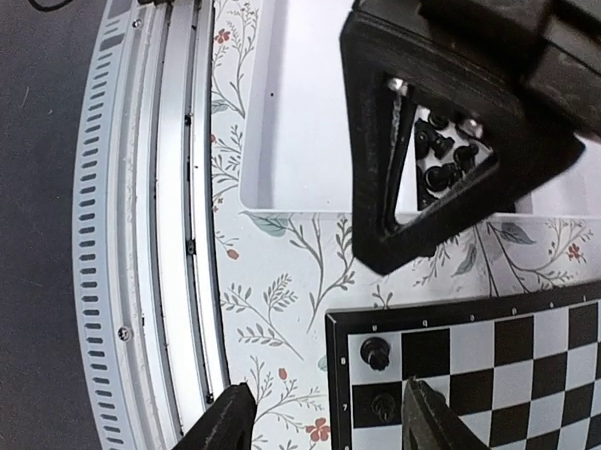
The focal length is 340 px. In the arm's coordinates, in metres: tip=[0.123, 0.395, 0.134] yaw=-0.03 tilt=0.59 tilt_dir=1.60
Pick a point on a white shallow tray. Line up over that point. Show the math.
White shallow tray: pixel (296, 159)
Where the gripper would land: (332, 337)
Error right in the picture ≈ -0.022 m
Error up in the picture ≈ 0.116 m
Picture right, in the arm's axes = (cos(yaw), sin(yaw)) = (cos(-0.03), sin(-0.03)) = (1.000, -0.030)
Picture up, in the arm's axes = (-sin(yaw), cos(yaw)) = (0.030, 1.000)
Move = error right × picture right + error up × picture up = -0.022 × (1.000, -0.030) + 0.116 × (0.030, 1.000) = (-0.019, 0.117) m
Goal = tip + move = (0.123, 0.395) + (-0.019, 0.117) = (0.104, 0.512) m
Distance to move = √((-0.019)² + 0.117²) = 0.119 m
Lined up to begin with (within 0.02 m)? 0.119 ≥ 0.02, so no
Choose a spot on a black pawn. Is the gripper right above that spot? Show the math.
Black pawn: pixel (374, 351)
Where the gripper would land: (332, 337)
Error right in the picture ≈ 0.024 m
Error up in the picture ≈ -0.009 m
Picture right, in the arm's axes = (cos(yaw), sin(yaw)) = (cos(-0.03), sin(-0.03)) = (1.000, -0.030)
Picture up, in the arm's axes = (-sin(yaw), cos(yaw)) = (0.030, 1.000)
Move = error right × picture right + error up × picture up = 0.024 × (1.000, -0.030) + (-0.009) × (0.030, 1.000) = (0.024, -0.010) m
Goal = tip + move = (0.123, 0.395) + (0.024, -0.010) = (0.147, 0.385) m
Distance to move = √(0.024² + (-0.010)²) = 0.026 m
Lined up (within 0.02 m)? 0.026 ≥ 0.02, so no
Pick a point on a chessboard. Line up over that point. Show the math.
Chessboard: pixel (536, 371)
Where the gripper would land: (332, 337)
Error right in the picture ≈ 0.140 m
Error up in the picture ≈ -0.038 m
Picture right, in the arm's axes = (cos(yaw), sin(yaw)) = (cos(-0.03), sin(-0.03)) = (1.000, -0.030)
Picture up, in the arm's axes = (-sin(yaw), cos(yaw)) = (0.030, 1.000)
Move = error right × picture right + error up × picture up = 0.140 × (1.000, -0.030) + (-0.038) × (0.030, 1.000) = (0.139, -0.042) m
Goal = tip + move = (0.123, 0.395) + (0.139, -0.042) = (0.262, 0.353) m
Distance to move = √(0.139² + (-0.042)²) = 0.145 m
Lined up to begin with (within 0.02 m)? 0.145 ≥ 0.02, so no
